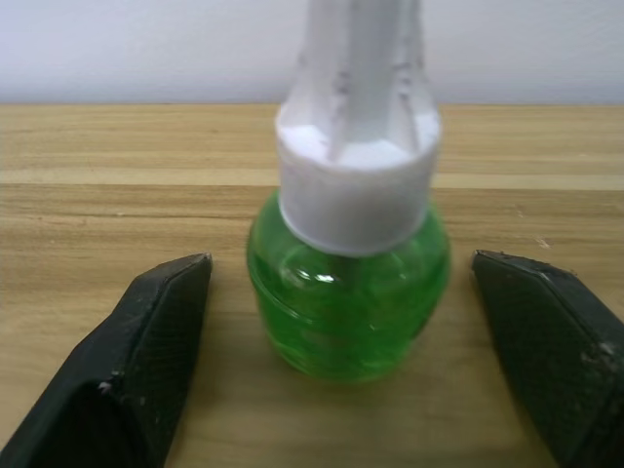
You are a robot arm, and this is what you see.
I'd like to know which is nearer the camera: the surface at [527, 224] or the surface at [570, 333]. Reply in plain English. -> The surface at [570, 333] is closest.
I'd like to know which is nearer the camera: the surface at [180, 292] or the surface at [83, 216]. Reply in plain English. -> The surface at [180, 292] is closest.
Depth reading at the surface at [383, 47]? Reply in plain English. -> Roughly 0.065 meters.
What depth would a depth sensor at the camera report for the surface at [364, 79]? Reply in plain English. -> That's 0.062 meters.
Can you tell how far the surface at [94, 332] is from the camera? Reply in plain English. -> About 0.063 meters.
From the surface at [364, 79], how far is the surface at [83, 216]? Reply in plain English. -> I'd say 0.109 meters.
